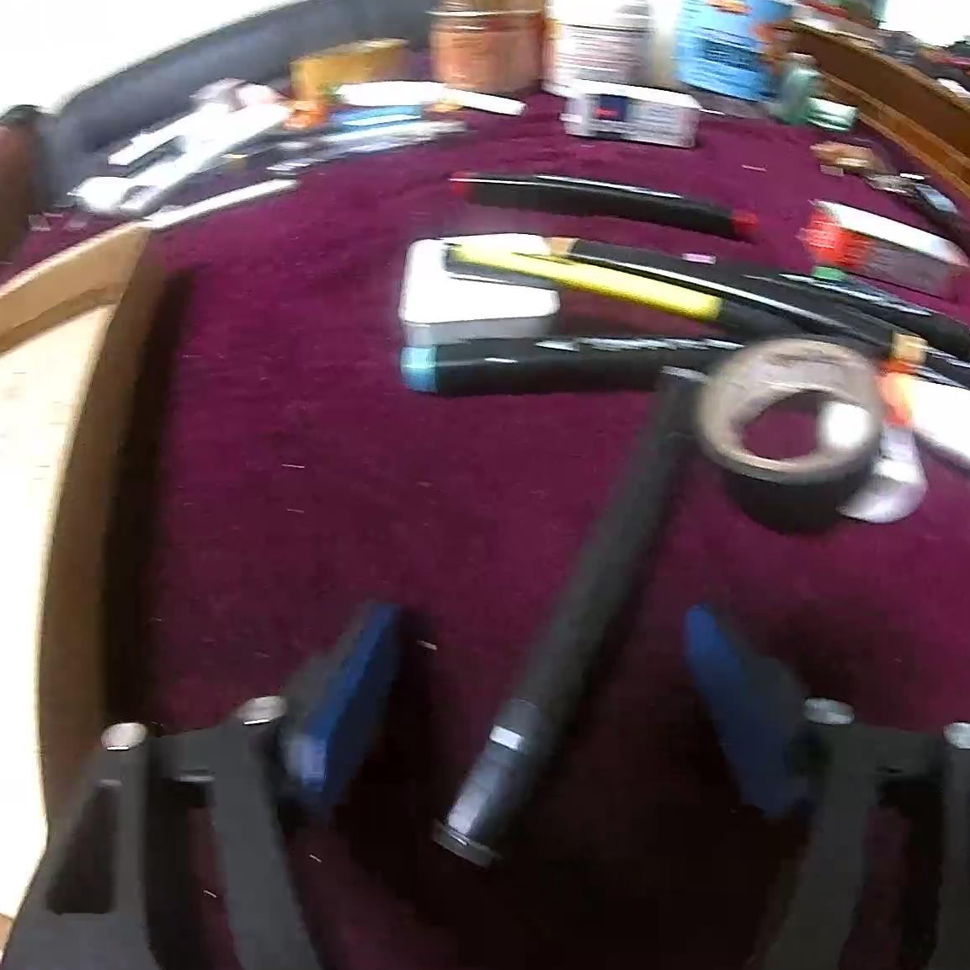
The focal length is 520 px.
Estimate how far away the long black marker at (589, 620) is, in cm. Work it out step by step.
Real size ~ 1.7 cm
Endpoints: (553, 602), (616, 634)
Size in pixels = sqrt((616 - 553)**2 + (634 - 602)**2) = 71 px
Distance from the camera = focal length * real size / size in pixels = 520 * 1.7 / 71 = 12.5 cm
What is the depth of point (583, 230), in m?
0.226
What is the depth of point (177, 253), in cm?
22.4
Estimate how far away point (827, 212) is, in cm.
21.0
